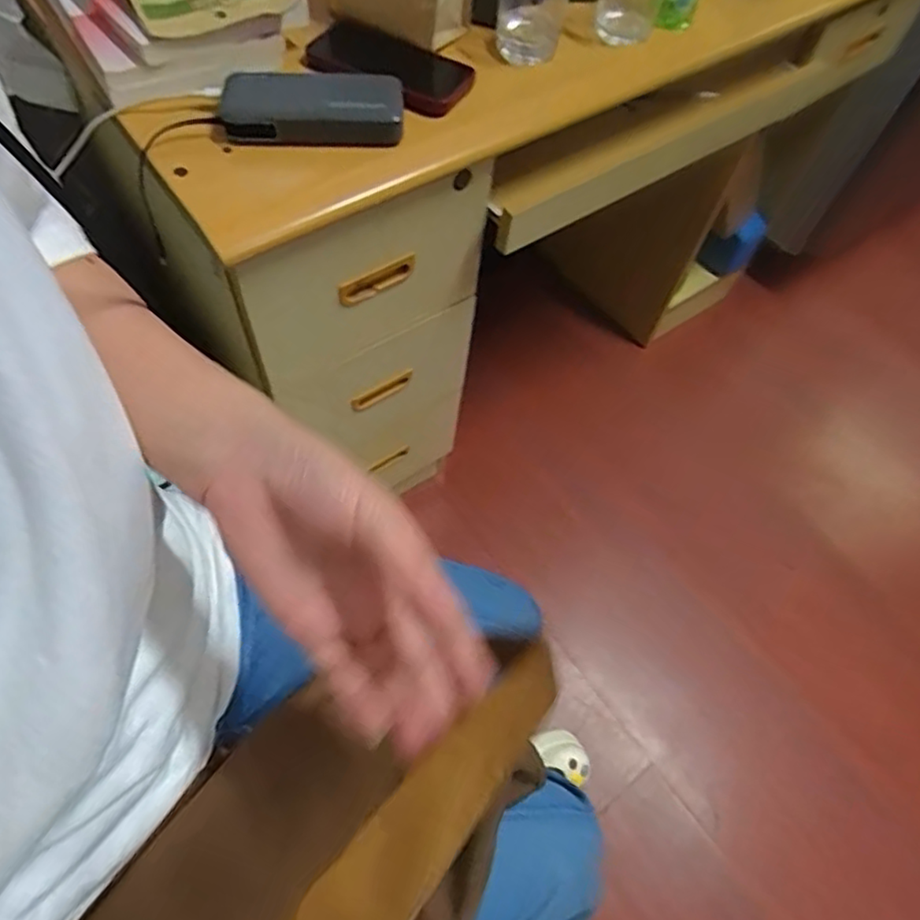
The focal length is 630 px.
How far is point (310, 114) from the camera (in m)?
0.576
